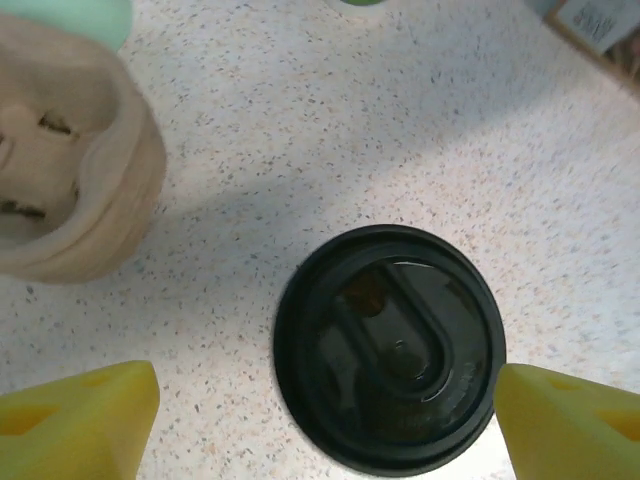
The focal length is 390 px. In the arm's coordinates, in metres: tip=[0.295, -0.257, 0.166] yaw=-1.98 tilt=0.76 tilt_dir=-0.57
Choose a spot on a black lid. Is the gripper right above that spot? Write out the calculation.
Black lid: at (390, 350)
Spot straight below the gripper: (308, 372)
Gap right in the image ≈ 0.028 m
Gap up in the image ≈ 0.007 m
Image right, in the arm's axes = (cos(yaw), sin(yaw)) = (cos(-1.98), sin(-1.98)) = (-0.398, -0.917)
Image up, in the arm's axes = (-sin(yaw), cos(yaw)) = (0.917, -0.398)
Move = gap right × image right + gap up × image up = 0.028 × (-0.398, -0.917) + 0.007 × (0.917, -0.398) = (-0.005, -0.028) m
Target = tip + move = (0.295, -0.257) + (-0.005, -0.028) = (0.290, -0.285) m
Length of the move = √((-0.005)² + (-0.028)²) = 0.028 m
Lined up (within 0.02 m)? 0.028 ≥ 0.02, so no
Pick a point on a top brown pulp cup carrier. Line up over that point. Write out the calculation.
Top brown pulp cup carrier: at (52, 239)
Spot straight below the gripper: (308, 372)
Gap right in the image ≈ -0.100 m
Gap up in the image ≈ 0.047 m
Image right, in the arm's axes = (cos(yaw), sin(yaw)) = (cos(-1.98), sin(-1.98)) = (-0.398, -0.917)
Image up, in the arm's axes = (-sin(yaw), cos(yaw)) = (0.917, -0.398)
Move = gap right × image right + gap up × image up = -0.100 × (-0.398, -0.917) + 0.047 × (0.917, -0.398) = (0.083, 0.073) m
Target = tip + move = (0.295, -0.257) + (0.083, 0.073) = (0.378, -0.184) m
Length of the move = √(0.083² + 0.073²) = 0.111 m
Lined up already (within 0.02 m)? 0.111 ≥ 0.02, so no
